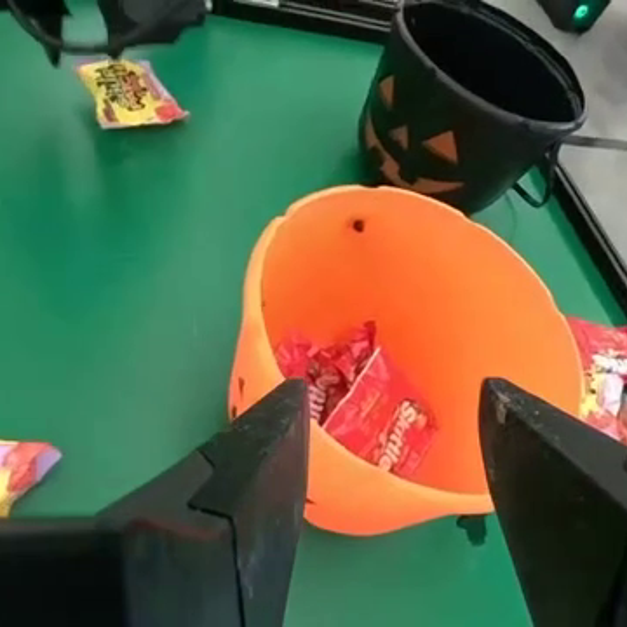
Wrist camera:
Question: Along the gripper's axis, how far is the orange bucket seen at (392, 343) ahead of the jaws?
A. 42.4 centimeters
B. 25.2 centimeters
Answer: B

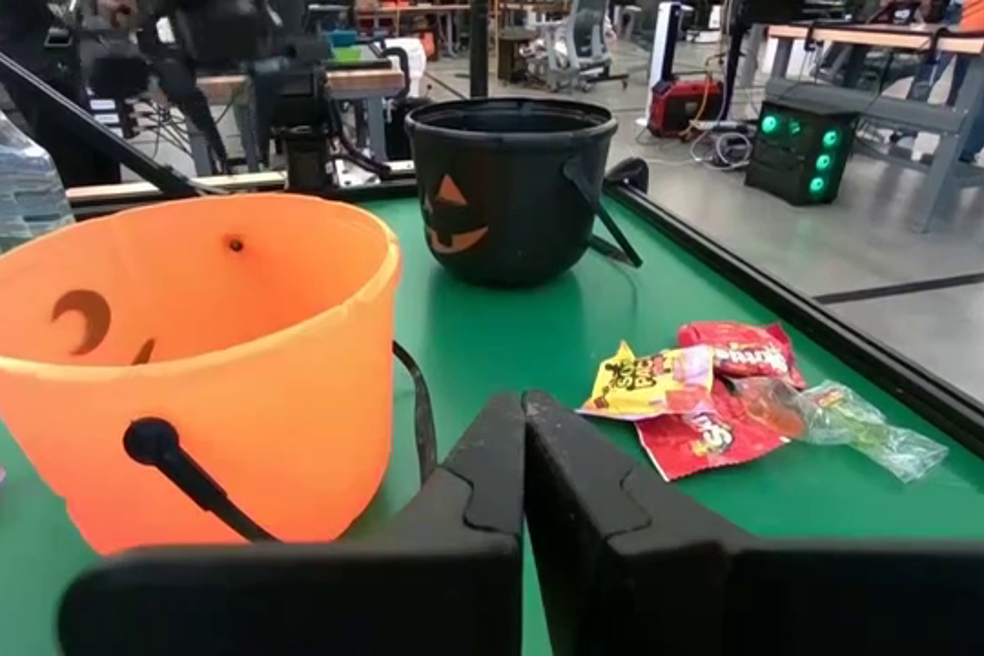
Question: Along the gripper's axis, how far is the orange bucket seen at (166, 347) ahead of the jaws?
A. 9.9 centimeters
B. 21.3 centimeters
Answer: B

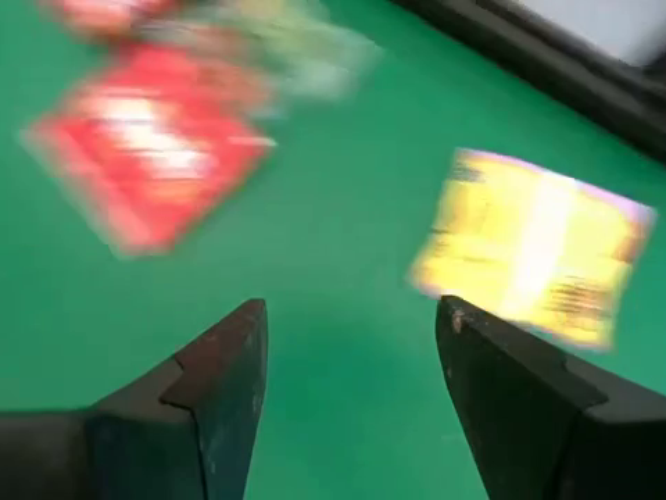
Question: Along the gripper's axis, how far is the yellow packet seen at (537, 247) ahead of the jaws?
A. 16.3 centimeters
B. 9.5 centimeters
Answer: B

